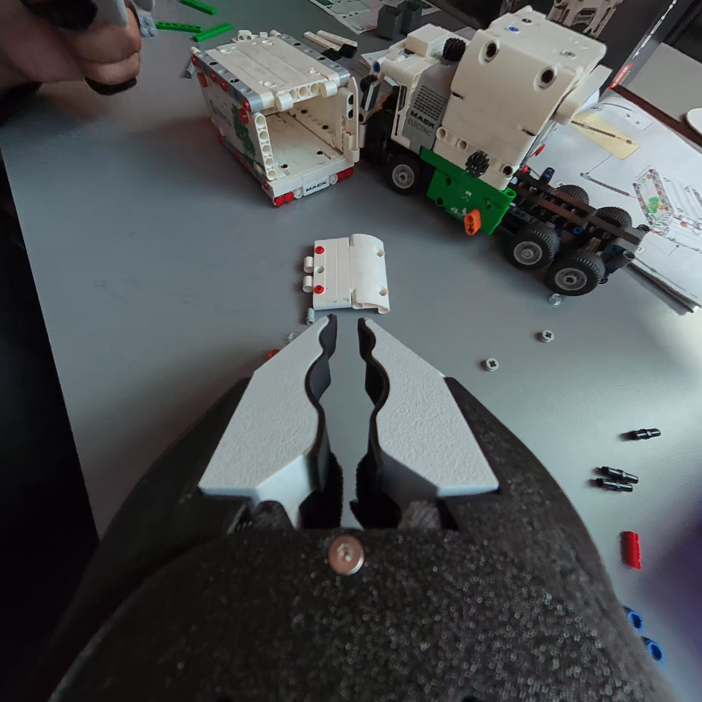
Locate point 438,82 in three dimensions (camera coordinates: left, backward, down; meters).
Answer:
(-0.053, -0.177, -0.161)

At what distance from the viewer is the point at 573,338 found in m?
0.20

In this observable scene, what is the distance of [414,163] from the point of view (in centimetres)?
21.5

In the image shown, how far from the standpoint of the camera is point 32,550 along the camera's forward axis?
0.461 ft

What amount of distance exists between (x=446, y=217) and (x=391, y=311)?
0.334 ft

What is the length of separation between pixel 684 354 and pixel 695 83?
413mm

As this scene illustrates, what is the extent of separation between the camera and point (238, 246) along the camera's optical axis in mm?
207

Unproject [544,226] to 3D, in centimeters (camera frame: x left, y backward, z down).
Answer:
(-12.8, -19.6, -8.3)

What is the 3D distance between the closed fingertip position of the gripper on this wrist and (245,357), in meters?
0.07

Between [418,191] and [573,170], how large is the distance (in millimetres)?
144

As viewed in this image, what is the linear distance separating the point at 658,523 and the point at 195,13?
616mm

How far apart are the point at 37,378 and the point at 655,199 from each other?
47.4 cm

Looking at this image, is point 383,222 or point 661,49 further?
point 661,49

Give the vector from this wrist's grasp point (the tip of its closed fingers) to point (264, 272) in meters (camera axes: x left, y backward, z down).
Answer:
(0.058, -0.048, -0.038)

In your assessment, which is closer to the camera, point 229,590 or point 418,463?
point 229,590

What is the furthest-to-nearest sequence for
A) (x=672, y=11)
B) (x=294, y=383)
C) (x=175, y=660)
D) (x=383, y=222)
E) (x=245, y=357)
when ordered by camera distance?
(x=672, y=11) → (x=383, y=222) → (x=245, y=357) → (x=294, y=383) → (x=175, y=660)

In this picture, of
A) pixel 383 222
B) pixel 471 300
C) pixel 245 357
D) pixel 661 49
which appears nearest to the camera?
pixel 245 357

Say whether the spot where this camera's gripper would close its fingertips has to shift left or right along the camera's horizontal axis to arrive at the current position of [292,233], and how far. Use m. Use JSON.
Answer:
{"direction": "left", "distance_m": 0.042}

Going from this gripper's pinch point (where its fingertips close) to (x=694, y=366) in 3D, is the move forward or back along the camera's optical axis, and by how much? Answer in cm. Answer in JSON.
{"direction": "forward", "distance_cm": 4.1}

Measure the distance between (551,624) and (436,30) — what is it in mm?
286

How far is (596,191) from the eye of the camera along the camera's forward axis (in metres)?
0.25

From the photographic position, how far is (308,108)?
0.24 metres

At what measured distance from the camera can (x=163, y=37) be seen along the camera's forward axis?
1.024 ft

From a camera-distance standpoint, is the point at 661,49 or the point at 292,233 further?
the point at 661,49

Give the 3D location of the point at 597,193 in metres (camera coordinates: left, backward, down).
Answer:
(-0.212, -0.253, -0.136)

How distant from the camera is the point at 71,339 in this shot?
0.557 ft

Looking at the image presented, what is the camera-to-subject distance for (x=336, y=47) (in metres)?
0.33
